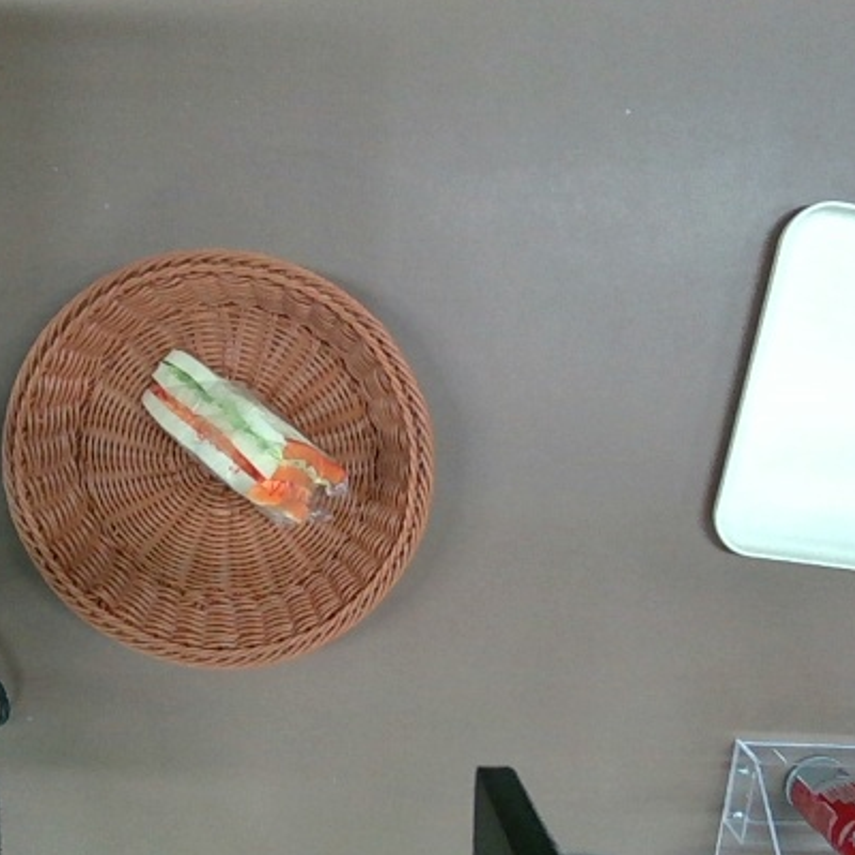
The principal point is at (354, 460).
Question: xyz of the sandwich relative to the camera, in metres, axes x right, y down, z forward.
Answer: (-0.068, -0.012, 0.523)

